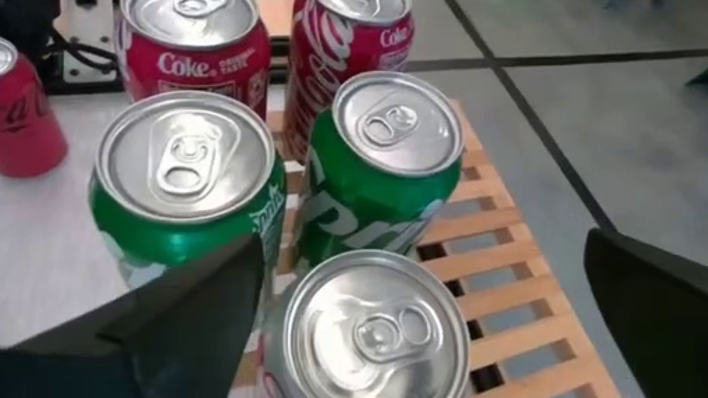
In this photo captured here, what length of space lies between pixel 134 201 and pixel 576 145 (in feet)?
6.61

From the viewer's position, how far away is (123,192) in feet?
0.45

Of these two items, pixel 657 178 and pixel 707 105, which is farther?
pixel 707 105

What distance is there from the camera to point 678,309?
3.00 inches

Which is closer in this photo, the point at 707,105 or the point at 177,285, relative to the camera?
the point at 177,285

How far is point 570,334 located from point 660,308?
0.22m

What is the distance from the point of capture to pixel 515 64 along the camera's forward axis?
6.890 ft

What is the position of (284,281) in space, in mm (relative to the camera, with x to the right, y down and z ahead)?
(-39, 46, 261)

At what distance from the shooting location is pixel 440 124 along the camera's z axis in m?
0.18

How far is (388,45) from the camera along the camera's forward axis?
220 mm

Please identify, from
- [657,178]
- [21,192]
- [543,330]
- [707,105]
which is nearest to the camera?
[543,330]

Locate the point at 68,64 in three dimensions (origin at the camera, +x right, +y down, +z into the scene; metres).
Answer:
(-0.309, -0.146, 0.502)

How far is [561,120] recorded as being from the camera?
194.0 cm

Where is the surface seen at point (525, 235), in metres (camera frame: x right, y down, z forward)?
(0.120, 0.026, 0.313)

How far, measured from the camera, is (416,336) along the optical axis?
0.13 meters

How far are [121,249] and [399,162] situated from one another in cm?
9.6

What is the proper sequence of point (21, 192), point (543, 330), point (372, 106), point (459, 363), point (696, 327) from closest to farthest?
point (696, 327) → point (459, 363) → point (372, 106) → point (543, 330) → point (21, 192)

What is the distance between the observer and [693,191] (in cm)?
185.5

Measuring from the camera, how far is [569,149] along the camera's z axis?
6.047 feet

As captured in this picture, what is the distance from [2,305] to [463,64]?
1.94m

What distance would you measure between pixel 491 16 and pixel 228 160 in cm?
248.6

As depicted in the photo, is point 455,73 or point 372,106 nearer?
point 372,106

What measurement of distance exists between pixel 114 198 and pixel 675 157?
7.838ft
